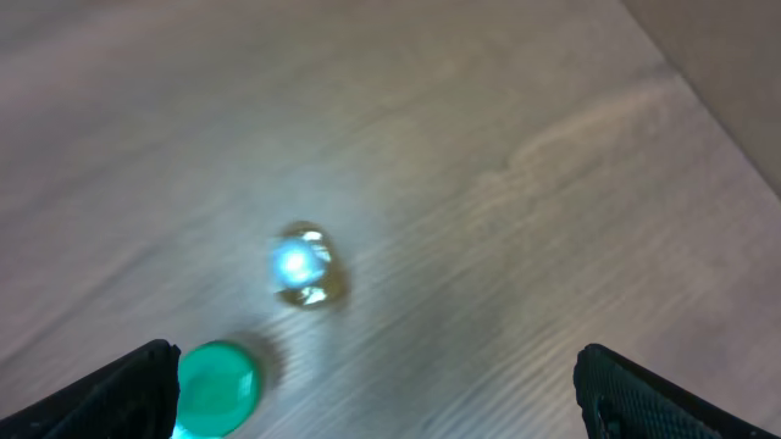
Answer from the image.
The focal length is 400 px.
my fingertips and the green-lidded jar seen at (221, 373): how far apart? 24.4 cm
